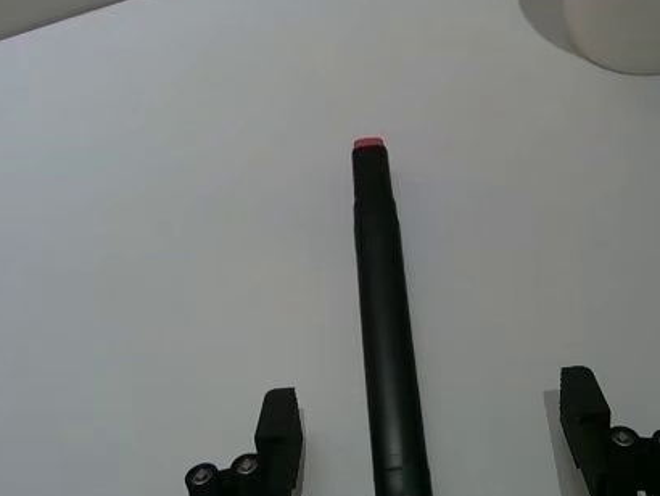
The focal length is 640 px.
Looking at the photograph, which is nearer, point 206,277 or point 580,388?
point 580,388

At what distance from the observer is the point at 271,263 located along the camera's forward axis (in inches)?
8.79

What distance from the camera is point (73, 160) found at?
0.250 meters

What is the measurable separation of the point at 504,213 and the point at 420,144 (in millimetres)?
44

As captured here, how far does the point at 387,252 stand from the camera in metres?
0.202

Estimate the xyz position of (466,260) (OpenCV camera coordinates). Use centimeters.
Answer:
(4.7, 0.4, 21.7)

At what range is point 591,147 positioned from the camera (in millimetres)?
236

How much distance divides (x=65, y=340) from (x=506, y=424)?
0.460ft

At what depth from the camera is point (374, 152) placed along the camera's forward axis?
21.8cm

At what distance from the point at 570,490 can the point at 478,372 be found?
41mm

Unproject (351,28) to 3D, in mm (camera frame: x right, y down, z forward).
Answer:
(10, -99, 279)

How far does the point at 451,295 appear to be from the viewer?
0.693 ft

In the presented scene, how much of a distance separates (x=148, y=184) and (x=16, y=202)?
0.046 m

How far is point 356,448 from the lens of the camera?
0.193 meters

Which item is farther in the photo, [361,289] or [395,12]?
[395,12]

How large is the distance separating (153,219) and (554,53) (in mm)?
179

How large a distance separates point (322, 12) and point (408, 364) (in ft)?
0.570

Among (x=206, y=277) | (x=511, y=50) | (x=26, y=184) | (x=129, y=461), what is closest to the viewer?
(x=129, y=461)

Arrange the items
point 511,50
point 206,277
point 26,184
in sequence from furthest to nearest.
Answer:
point 511,50, point 26,184, point 206,277

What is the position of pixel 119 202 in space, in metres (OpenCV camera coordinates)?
(-0.075, -0.017, 0.239)

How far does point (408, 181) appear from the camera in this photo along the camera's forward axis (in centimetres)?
23.5

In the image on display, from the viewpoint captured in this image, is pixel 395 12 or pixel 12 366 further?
pixel 395 12

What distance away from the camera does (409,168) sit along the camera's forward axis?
0.238 m
